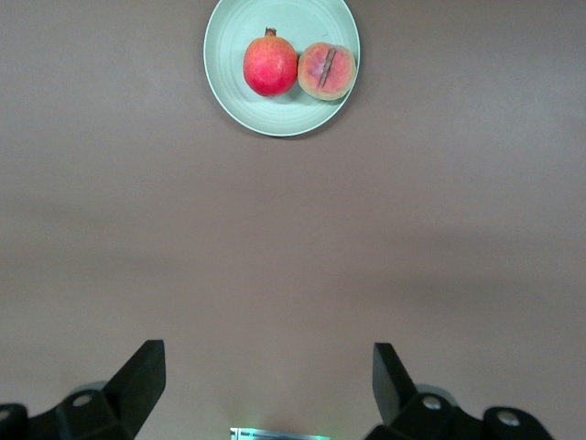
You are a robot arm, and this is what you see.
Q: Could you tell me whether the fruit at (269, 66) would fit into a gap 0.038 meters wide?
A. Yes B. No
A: B
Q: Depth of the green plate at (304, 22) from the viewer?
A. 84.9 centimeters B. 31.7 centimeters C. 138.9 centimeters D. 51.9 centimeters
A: D
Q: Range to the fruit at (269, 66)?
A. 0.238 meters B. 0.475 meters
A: B
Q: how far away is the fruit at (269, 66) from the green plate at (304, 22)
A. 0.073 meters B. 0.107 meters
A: B
